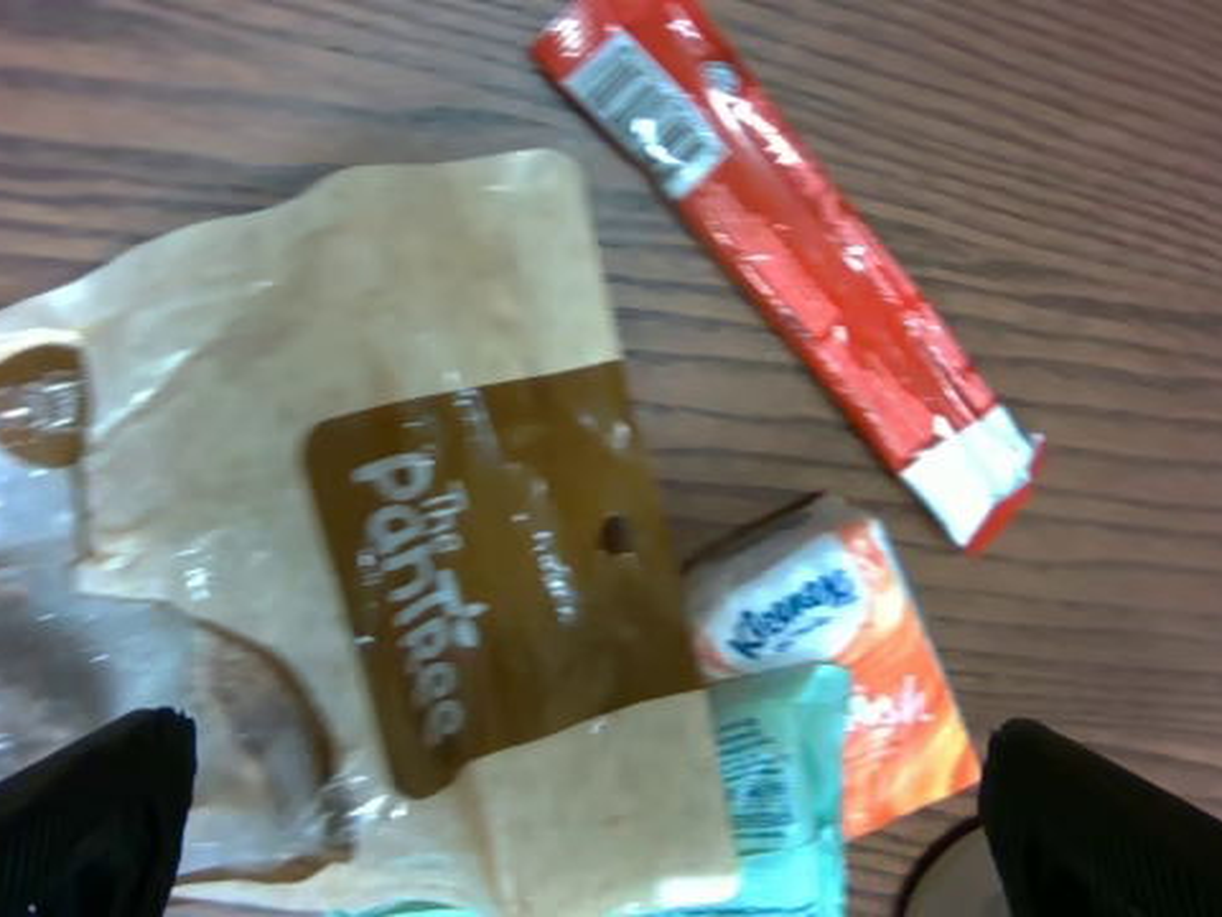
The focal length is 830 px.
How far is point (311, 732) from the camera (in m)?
0.149
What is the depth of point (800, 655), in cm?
17.8
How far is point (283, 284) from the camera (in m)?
0.150
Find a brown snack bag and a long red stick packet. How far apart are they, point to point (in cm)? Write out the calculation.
Brown snack bag: pixel (370, 487), depth ≈ 14.6 cm
Long red stick packet: pixel (635, 54), depth ≈ 16.6 cm
Gap in the image plane ≈ 9.9 cm
Depth gap = 16.6 - 14.6 = 2.0 cm
Total distance = √(gap in the image plane² + depth gap²) = √(9.9² + 2.0²) = 10.1 cm
